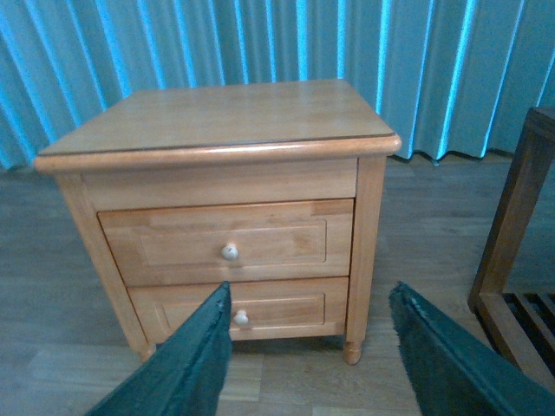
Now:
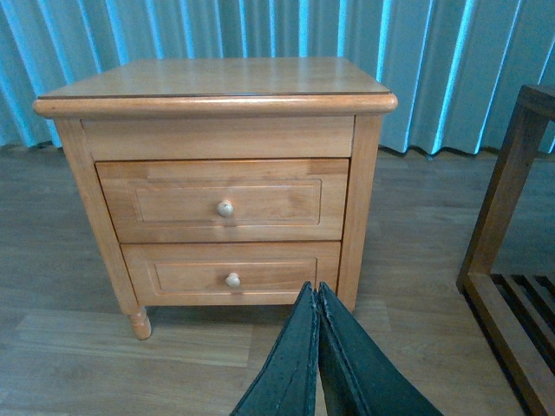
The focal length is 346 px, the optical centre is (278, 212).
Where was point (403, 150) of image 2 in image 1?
[408, 156]
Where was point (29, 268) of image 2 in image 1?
[39, 299]
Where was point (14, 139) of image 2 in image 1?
[19, 162]
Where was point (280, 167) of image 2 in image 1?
[284, 210]
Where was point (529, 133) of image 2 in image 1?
[538, 156]
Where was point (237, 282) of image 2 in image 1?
[245, 320]
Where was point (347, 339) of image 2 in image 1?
on the gripper
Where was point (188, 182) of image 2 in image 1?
[192, 227]
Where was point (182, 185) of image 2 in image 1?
[186, 230]
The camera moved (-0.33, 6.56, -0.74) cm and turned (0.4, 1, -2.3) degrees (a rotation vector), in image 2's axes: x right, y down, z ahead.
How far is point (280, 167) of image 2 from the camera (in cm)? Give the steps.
Match in image 1: (284, 210)
Lens distortion: small
Corrected for the turn = (284, 210) rotated by (-0.4, -1, 2.3) degrees = (278, 213)
Disparity in y = 213 − 167 = 46 px
Pixels from centre = 213 − 212 = 1 px
Depth = (focal length × move down − pixels from centre × move ahead) / disparity = (346 × 6.56 − 1 × (-0.74)) / 46 = (2269.76 − (-0.74)) / 46 = 2270.5 / 46 = 49.4 cm
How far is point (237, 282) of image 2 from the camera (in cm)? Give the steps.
Match in image 1: (245, 320)
Lens distortion: small
Corrected for the turn = (245, 320) rotated by (-0.4, -1, 2.3) degrees = (234, 321)
Disparity in y = 321 − 282 = 39 px
Pixels from centre = 321 − 212 = 109 px
Depth = (focal length × move down − pixels from centre × move ahead) / disparity = (346 × 6.56 − 109 × (-0.74)) / 39 = (2269.76 − (-80.66)) / 39 = 2350.42 / 39 = 60.3 cm
